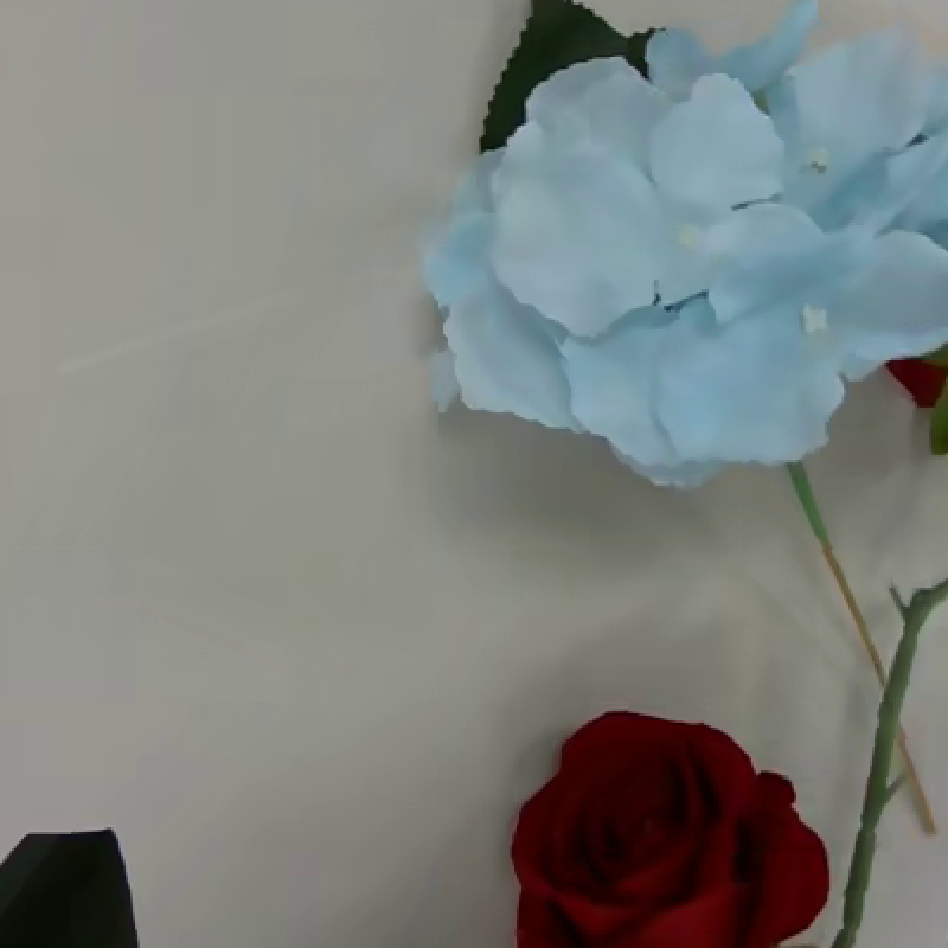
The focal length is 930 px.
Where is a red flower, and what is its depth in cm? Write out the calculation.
Position in the image: (660, 885)
Edges: (516, 864), (812, 917)
Size in the image = sqrt((812 - 516)^2 + (917 - 864)^2) = 301 px
Physical size: about 7.4 cm
Distance from the camera = focal length * physical size / size in the image = 930 * 7.4 / 301 = 22.9 cm
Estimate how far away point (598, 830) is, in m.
0.243
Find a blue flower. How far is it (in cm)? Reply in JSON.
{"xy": [742, 259], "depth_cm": 17.7}
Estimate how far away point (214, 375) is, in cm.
23.7
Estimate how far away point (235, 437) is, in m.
0.239
